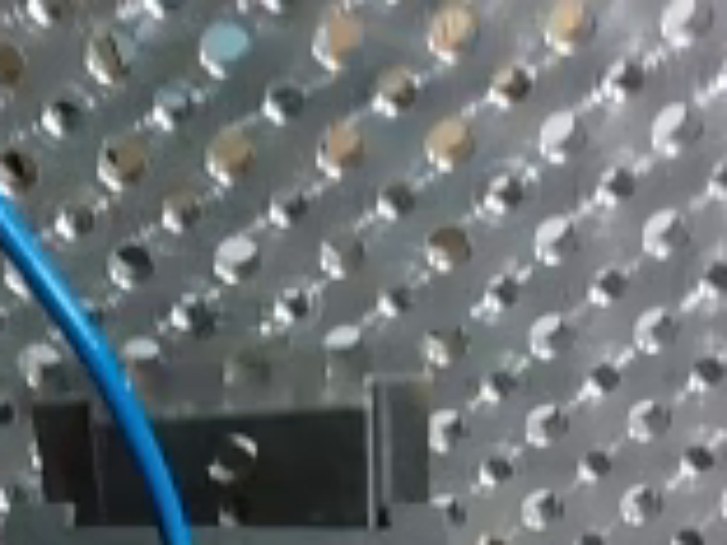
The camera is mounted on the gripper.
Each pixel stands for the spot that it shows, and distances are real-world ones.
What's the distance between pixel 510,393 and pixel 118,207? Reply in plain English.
It comes to 0.086 meters.
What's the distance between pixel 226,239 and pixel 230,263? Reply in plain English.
It comes to 0.005 meters.
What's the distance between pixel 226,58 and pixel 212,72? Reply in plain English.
It comes to 0.004 meters.
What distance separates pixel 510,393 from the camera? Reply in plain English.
It's about 0.284 meters away.
